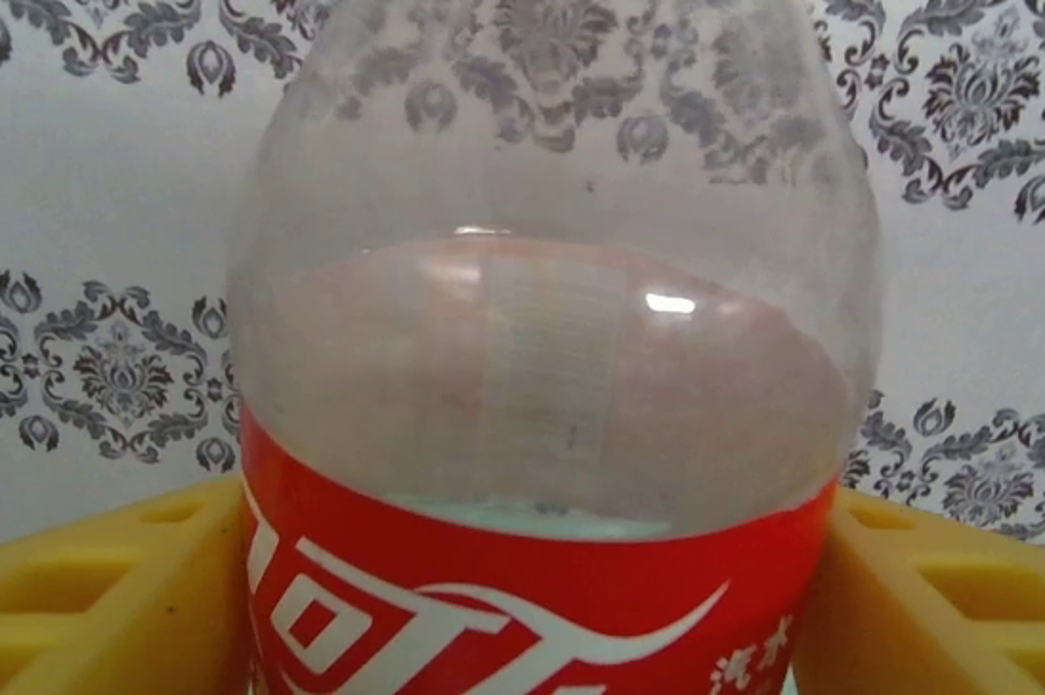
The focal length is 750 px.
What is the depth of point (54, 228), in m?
0.224
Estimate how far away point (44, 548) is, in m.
0.072
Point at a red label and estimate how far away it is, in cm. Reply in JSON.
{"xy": [532, 543], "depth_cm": 5.7}
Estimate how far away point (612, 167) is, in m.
0.183
